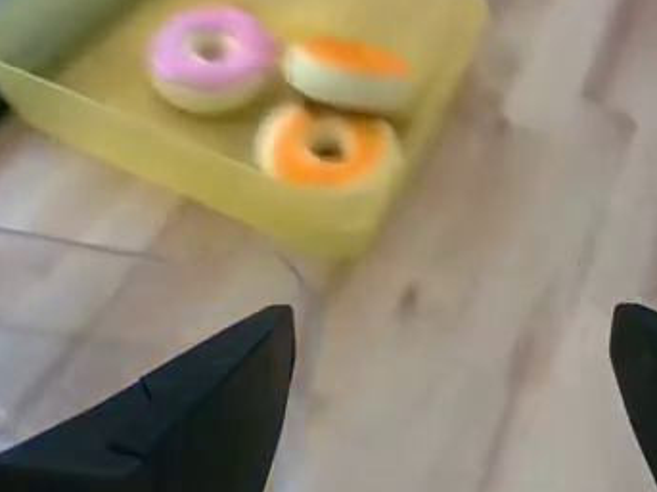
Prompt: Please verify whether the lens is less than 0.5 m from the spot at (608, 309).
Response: yes

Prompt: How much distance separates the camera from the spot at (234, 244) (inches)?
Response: ~14.2 in

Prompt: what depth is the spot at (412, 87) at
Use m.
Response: ~0.360 m

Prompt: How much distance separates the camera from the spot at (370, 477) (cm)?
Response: ~29.6 cm

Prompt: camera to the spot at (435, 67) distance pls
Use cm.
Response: ~41.7 cm

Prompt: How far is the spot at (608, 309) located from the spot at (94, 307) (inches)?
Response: ~11.0 in

